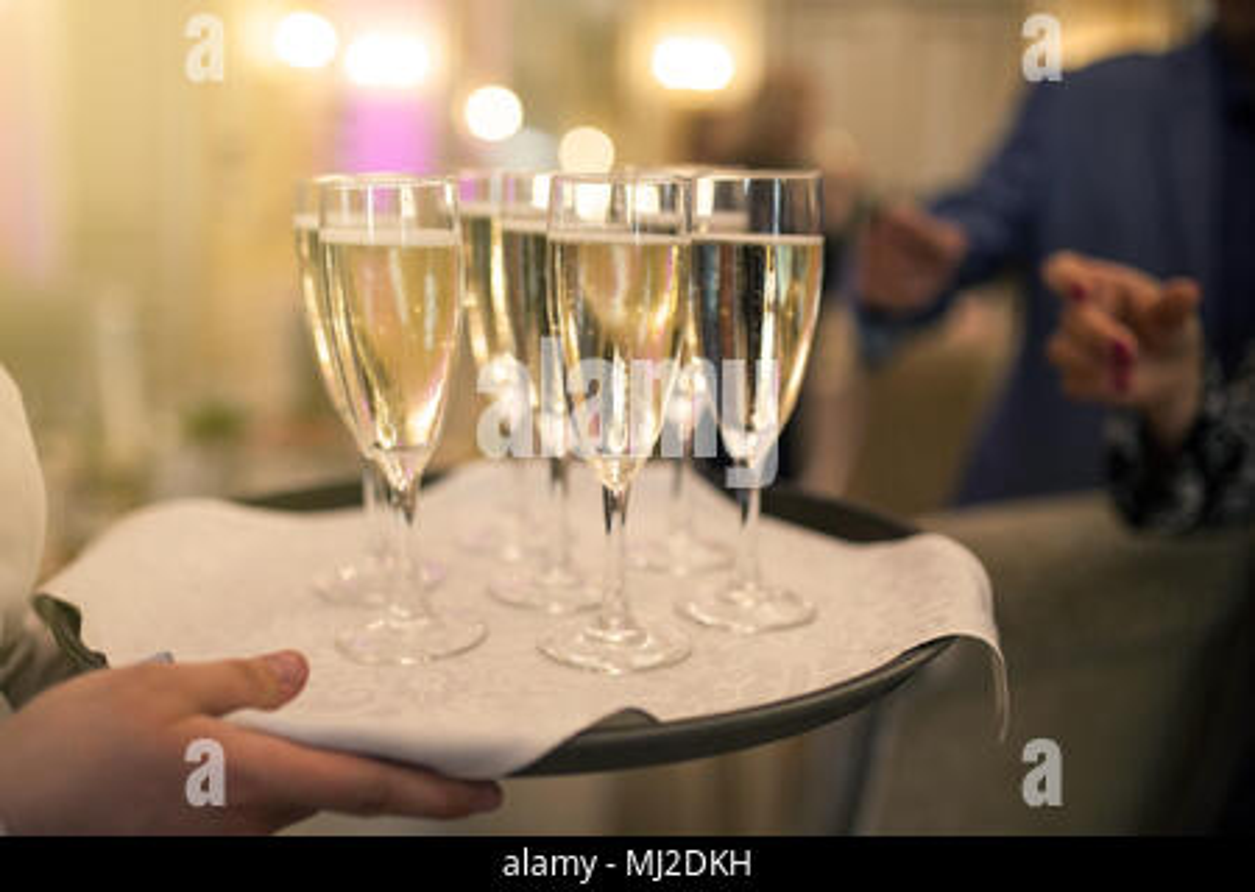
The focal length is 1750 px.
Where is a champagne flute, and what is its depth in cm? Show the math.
Pixel: (620, 374)
Endpoints: (614, 670), (620, 174)
Size in pixels = sqrt((620 - 614)^2 + (670 - 174)^2) = 496 px
Physical size: about 20.7 cm
Depth = focal length * physical size / size in pixels = 1750 * 20.7 / 496 = 73.0 cm
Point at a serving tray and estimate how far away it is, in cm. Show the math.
Pixel: (723, 726)
Endpoints: (249, 503), (924, 664)
Size in pixels = sqrt((924 - 249)^2 + (664 - 503)^2) = 694 px
Physical size: about 26.6 cm
Depth = focal length * physical size / size in pixels = 1750 * 26.6 / 694 = 67.1 cm
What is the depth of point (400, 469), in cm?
78.5
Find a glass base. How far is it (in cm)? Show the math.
Pixel: (617, 648)
Endpoints: (539, 645), (690, 648)
Size in pixels = sqrt((690 - 539)^2 + (648 - 645)^2) = 151 px
Physical size: about 6.5 cm
Depth = focal length * physical size / size in pixels = 1750 * 6.5 / 151 = 75.3 cm
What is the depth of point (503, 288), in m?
0.865
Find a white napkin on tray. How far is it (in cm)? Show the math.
Pixel: (503, 681)
Endpoints: (43, 589), (997, 631)
Size in pixels = sqrt((997 - 43)^2 + (631 - 589)^2) = 955 px
Physical size: about 42.8 cm
Depth = focal length * physical size / size in pixels = 1750 * 42.8 / 955 = 78.4 cm
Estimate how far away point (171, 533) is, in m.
0.876
